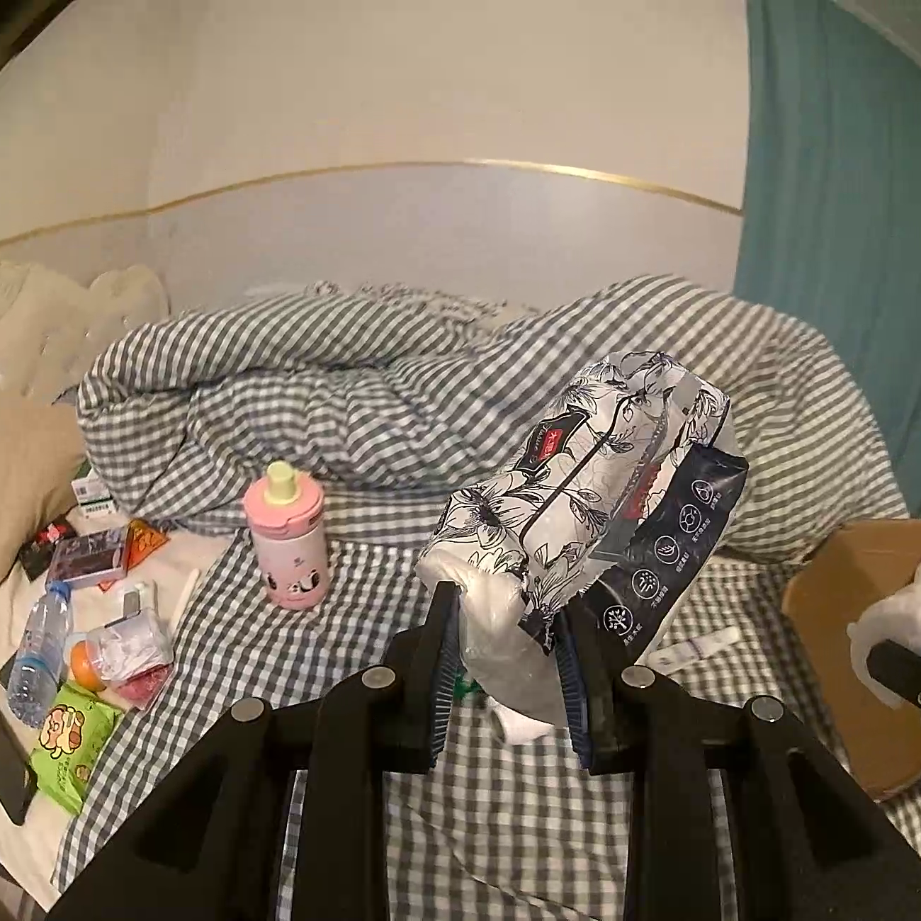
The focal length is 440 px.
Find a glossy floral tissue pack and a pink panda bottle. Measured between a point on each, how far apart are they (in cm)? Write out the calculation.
Glossy floral tissue pack: pixel (617, 496), depth ≈ 13.6 cm
Pink panda bottle: pixel (282, 503), depth ≈ 38.2 cm
Difference in the image plane ≈ 24.9 cm
Depth difference = 38.2 - 13.6 = 24.6 cm
Total distance = √(difference in the image plane² + depth difference²) = √(24.9² + 24.6²) = 35.0 cm
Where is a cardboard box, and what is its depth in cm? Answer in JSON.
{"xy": [822, 612], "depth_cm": 34.4}
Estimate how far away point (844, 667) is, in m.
0.287
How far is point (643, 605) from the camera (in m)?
0.130
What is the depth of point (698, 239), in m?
1.087
